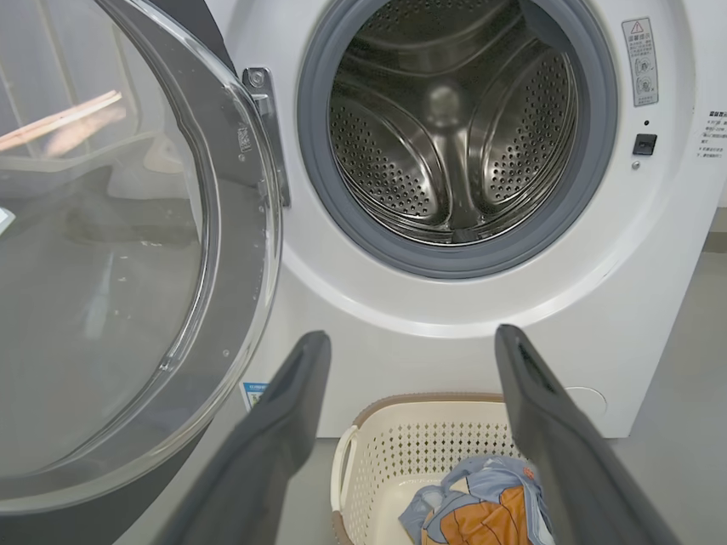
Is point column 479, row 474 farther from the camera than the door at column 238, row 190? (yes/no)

Yes.

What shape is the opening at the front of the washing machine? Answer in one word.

Round

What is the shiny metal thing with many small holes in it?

It is the drum of a washing machine.

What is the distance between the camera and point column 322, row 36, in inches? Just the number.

15.1

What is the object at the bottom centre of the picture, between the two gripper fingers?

It is a laundry basket with some clothes in it.

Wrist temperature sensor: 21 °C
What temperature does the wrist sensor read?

The wrist sensor reads 21 °C.

